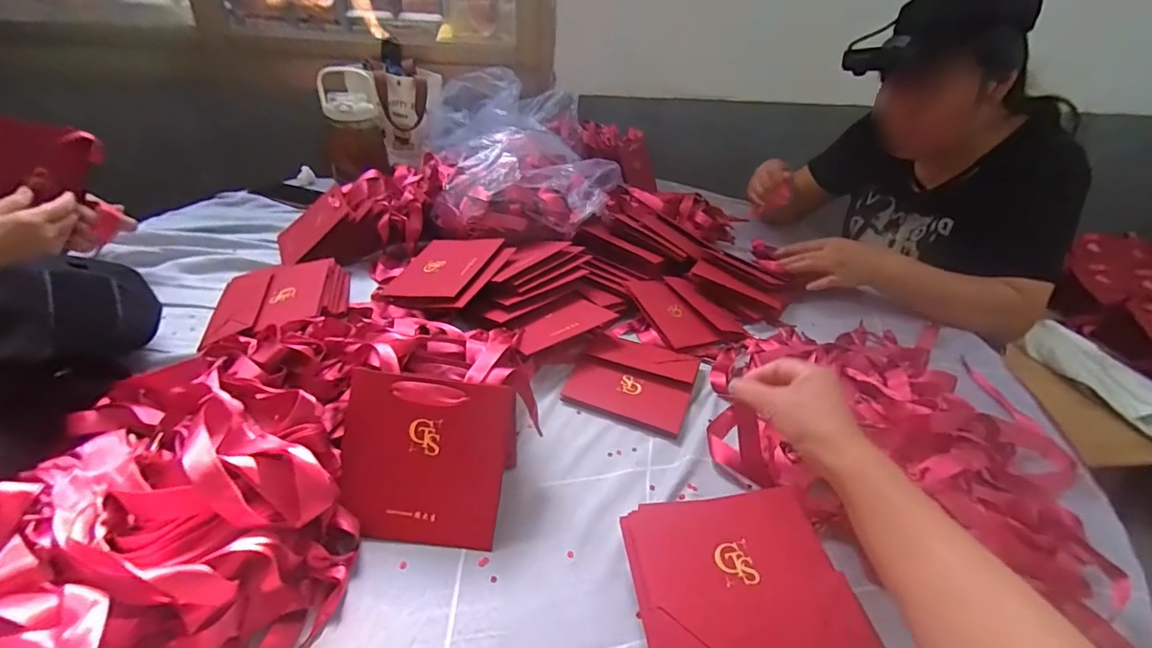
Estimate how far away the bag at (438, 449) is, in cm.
40.8
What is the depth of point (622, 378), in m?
0.57
